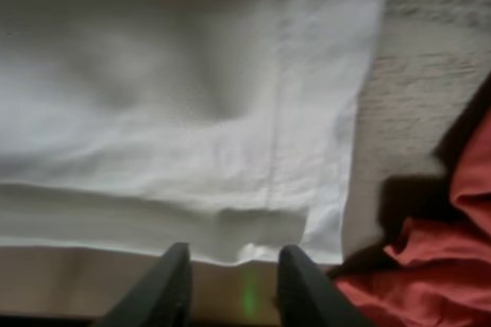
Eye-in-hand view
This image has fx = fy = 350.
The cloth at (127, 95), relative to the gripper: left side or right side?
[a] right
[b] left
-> b
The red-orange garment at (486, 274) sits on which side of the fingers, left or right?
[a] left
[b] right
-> b
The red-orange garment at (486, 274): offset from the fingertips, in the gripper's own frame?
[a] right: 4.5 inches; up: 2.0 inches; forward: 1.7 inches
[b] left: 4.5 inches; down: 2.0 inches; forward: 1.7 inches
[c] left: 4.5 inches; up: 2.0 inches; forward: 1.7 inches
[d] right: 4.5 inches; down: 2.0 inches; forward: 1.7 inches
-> d
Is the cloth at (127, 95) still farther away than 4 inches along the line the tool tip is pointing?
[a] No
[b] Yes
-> a
